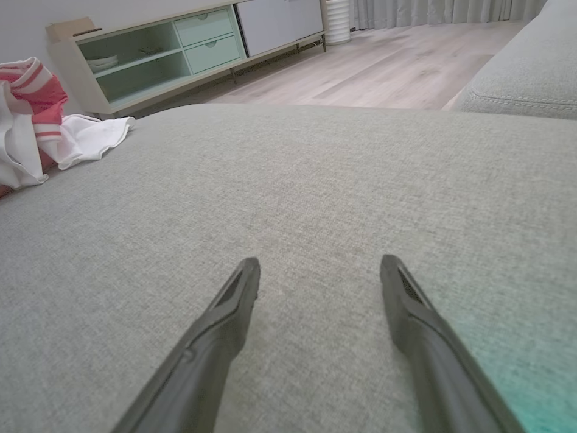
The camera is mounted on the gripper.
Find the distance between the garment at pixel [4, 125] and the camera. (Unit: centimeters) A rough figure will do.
Estimated at 28cm.
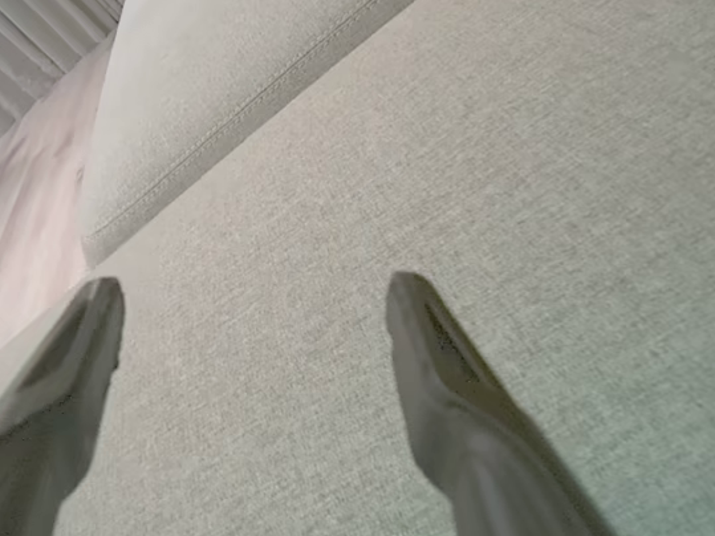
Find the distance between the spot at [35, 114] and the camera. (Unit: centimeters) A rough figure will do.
Estimated at 317cm.
